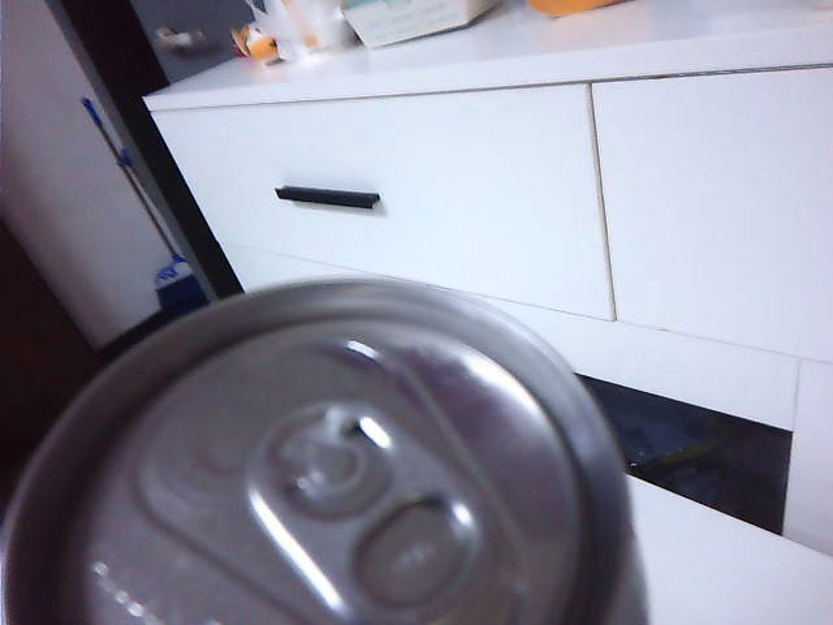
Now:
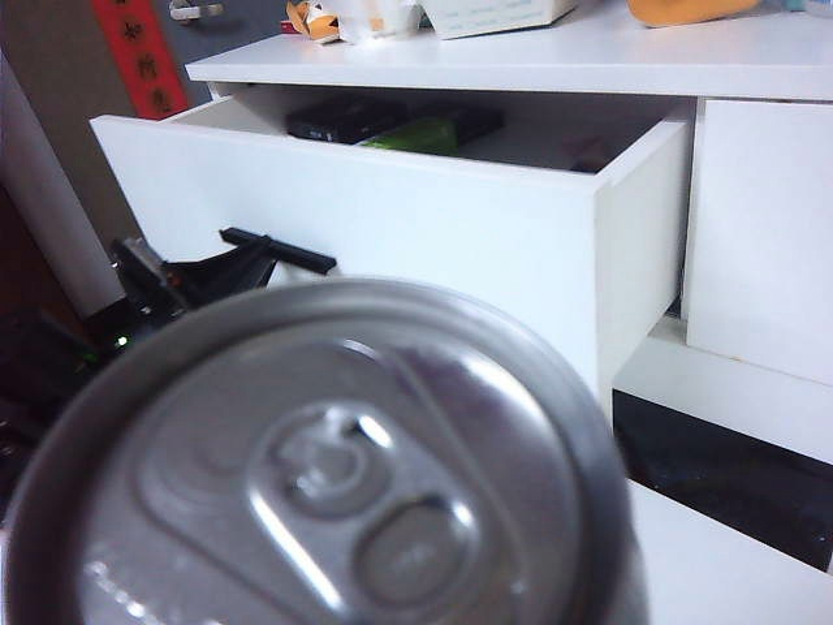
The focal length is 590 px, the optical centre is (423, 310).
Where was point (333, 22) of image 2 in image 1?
[272, 43]
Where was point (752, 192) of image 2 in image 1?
[650, 168]
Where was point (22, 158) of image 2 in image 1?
[23, 196]
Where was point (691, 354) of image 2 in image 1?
[624, 328]
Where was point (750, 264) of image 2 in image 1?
[660, 238]
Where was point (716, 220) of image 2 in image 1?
[624, 198]
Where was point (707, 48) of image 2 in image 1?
[597, 36]
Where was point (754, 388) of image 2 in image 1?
[685, 357]
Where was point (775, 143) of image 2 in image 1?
[661, 120]
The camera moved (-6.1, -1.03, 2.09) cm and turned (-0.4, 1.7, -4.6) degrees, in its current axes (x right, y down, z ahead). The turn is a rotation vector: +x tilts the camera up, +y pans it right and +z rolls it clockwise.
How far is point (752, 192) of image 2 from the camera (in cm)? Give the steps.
Same point in image 1: (650, 168)
Lens distortion: small
Without the rotation = (650, 168) rotated by (0.4, -1.7, 4.6) degrees = (641, 183)
Parallax in x = 641 − 752 = -111 px
Pixels from centre = 641 − 423 = 218 px
Depth = (focal length × move right − pixels from centre × move ahead) / parallax = (590 × (-6.1) − 218 × 2.09) / (-111) = (-3599 − 455.62) / (-111) = -4054.62 / (-111) = 36.5 cm
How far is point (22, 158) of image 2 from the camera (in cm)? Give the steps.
Same point in image 1: (23, 196)
Lens distortion: small
Without the rotation = (23, 196) rotated by (0.4, -1.7, 4.6) degrees = (7, 156)
Parallax in x = 7 − 22 = -15 px
Pixels from centre = 7 − 423 = -416 px
Depth = (focal length × move right − pixels from centre × move ahead) / parallax = (590 × (-6.1) − (-416) × 2.09) / (-15) = (-3599 − (-869.44)) / (-15) = -2729.56 / (-15) = 182.0 cm
